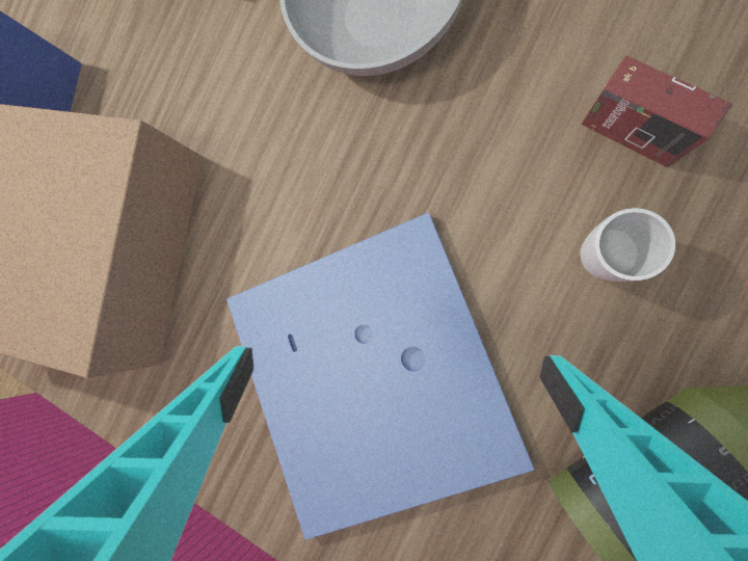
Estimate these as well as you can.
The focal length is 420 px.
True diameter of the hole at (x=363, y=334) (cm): 1.5
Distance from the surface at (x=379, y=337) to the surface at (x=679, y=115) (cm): 24.2
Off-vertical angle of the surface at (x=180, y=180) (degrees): 0
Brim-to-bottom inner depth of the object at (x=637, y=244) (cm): 4.3
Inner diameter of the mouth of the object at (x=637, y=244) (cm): 4.0
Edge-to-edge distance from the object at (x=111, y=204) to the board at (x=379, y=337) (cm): 5.9
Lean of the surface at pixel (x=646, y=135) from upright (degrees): 0
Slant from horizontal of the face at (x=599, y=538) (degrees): 12
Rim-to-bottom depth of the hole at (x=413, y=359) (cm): 0.7
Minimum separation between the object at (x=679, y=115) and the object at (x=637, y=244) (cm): 5.1
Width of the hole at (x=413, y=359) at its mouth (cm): 1.9
